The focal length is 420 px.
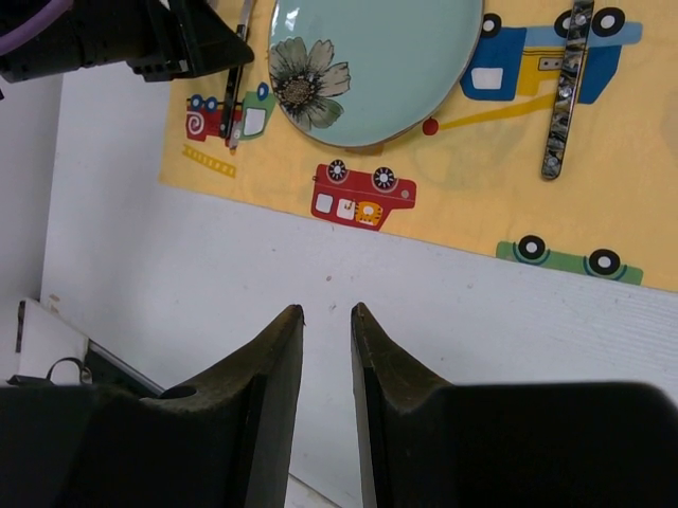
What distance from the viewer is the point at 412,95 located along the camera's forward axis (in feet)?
1.08

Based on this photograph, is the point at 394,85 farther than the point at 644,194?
Yes

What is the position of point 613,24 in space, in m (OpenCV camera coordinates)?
(0.176, -0.150, 0.267)

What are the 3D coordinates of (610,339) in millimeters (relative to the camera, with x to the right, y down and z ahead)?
(179, 55, 275)

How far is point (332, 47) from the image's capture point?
37.1 centimetres

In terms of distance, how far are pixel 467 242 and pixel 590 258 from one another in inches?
3.27

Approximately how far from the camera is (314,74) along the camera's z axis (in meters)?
0.38

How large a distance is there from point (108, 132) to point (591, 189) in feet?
1.90

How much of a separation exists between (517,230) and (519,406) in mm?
295

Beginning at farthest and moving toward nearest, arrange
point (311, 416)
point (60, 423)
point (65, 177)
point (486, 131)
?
point (65, 177), point (311, 416), point (486, 131), point (60, 423)

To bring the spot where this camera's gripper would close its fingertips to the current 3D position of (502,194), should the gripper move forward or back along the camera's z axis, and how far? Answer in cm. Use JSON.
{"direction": "forward", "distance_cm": 15.8}

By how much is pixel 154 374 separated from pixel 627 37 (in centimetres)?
57.7

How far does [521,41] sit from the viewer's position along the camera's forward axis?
29.6cm

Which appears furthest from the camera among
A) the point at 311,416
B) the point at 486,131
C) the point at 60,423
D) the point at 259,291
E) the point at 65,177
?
the point at 65,177

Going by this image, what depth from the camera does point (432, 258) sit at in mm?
336

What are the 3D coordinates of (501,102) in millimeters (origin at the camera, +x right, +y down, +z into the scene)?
(118, -114, 304)

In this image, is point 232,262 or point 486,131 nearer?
point 486,131

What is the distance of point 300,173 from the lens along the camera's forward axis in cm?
40.0

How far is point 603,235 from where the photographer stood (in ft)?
0.90

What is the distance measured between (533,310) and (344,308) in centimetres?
15.8

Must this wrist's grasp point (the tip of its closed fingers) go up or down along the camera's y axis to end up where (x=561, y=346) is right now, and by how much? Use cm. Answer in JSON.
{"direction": "down", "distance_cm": 4.3}

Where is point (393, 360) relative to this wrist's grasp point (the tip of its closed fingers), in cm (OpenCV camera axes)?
(1.7, 0.3, -5.8)

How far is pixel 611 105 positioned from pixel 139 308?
543mm

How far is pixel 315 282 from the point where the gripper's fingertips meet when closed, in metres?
0.25

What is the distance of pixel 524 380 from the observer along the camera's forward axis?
11.96 inches

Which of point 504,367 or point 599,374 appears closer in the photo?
point 599,374

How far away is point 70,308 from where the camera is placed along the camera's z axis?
63.3 centimetres
